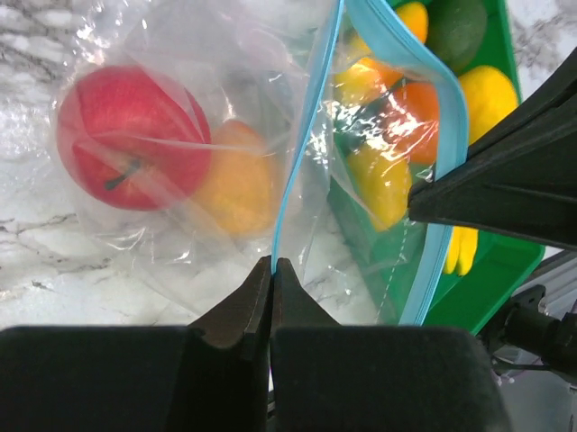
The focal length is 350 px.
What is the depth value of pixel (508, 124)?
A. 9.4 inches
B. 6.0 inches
B
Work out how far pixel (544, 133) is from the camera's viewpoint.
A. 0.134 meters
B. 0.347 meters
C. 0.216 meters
A
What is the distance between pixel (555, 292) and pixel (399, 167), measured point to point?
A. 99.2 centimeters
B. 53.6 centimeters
B
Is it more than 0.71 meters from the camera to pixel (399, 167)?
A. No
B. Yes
A
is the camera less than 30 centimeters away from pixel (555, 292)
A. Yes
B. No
B
